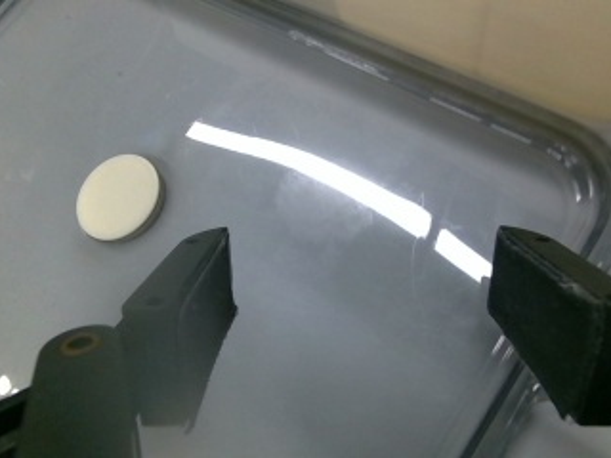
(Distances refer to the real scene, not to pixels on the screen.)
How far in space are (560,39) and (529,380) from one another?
0.093m

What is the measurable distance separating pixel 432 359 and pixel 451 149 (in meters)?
0.068

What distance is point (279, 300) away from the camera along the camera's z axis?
0.447ft

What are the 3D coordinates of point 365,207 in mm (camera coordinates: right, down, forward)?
(20, -7, 138)

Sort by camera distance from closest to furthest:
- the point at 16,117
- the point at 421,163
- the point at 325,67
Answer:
1. the point at 421,163
2. the point at 325,67
3. the point at 16,117

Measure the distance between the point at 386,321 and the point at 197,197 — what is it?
0.082 m

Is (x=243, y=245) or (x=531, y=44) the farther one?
(x=243, y=245)

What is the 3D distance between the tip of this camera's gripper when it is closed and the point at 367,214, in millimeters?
30

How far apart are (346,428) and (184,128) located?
12.6cm

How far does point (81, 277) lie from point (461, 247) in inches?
5.40

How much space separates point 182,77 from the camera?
17.8 cm

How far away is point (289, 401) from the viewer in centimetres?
12.5

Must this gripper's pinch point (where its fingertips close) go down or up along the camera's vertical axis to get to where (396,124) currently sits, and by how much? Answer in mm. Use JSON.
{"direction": "up", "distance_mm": 45}

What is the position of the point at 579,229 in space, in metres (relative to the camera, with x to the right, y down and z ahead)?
(0.081, 0.000, 0.119)

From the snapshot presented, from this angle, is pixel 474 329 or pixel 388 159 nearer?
pixel 474 329

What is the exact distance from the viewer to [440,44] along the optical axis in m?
0.139

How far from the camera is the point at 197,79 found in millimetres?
175

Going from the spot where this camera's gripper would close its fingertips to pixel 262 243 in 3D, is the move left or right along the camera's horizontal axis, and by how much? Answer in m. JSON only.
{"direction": "left", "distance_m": 0.029}

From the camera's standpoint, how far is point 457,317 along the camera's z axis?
0.121m

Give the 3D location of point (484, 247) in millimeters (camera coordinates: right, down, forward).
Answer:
(55, 6, 125)

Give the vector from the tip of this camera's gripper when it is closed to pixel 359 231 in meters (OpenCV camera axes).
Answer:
(0.004, -0.008, 0.025)

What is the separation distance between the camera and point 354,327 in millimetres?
127

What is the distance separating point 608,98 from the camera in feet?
0.381

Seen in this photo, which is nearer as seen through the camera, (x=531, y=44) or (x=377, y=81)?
(x=531, y=44)

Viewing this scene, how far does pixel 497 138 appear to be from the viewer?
13.4cm

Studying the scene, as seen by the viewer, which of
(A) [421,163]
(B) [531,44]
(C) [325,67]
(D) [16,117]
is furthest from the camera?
(D) [16,117]

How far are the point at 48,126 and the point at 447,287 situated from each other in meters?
0.182
